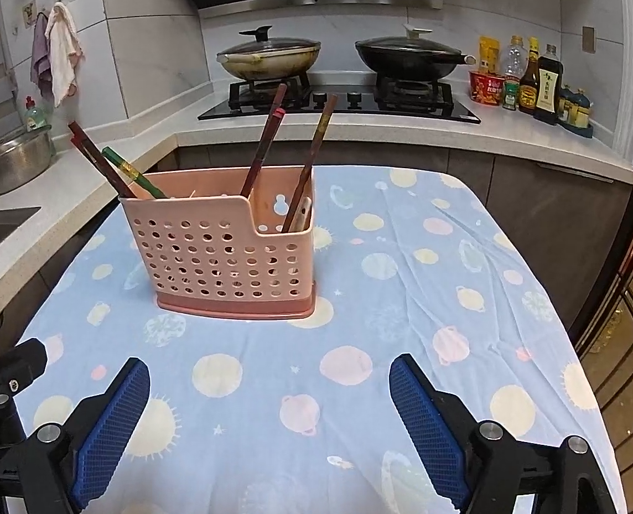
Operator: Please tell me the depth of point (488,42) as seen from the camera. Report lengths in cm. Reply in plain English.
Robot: The image puts point (488,42) at a depth of 96.3 centimeters.
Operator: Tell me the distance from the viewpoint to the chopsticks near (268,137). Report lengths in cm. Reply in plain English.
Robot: The camera is separated from the chopsticks near (268,137) by 24.0 centimeters.
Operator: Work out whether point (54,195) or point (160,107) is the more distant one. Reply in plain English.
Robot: In this photo, of point (54,195) and point (160,107), the more distant one is point (160,107).
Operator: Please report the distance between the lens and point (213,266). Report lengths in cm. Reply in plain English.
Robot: From where the picture was taken, point (213,266) is about 32.2 centimeters away.
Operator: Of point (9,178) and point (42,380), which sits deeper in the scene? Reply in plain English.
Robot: Comparing how far point (9,178) and point (42,380) are from the camera, the farther is point (9,178).
